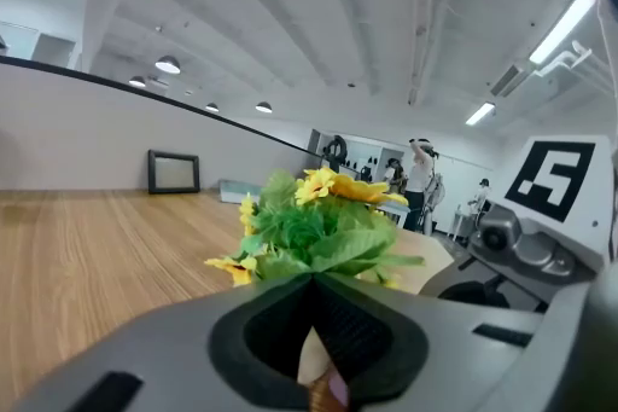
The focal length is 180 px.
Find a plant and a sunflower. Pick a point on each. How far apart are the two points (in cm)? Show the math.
Plant: pixel (318, 222), depth ≈ 12.7 cm
Sunflower: pixel (318, 186), depth ≈ 13.2 cm
Offset across the image ≈ 2.6 cm
Depth offset = 13.2 − 12.7 = 0.5 cm
Distance = √(offset across the image² + depth offset²) = √(2.6² + 0.5²) = 2.6 cm
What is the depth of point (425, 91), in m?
3.68
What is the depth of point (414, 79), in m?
3.30
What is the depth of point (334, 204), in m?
0.14
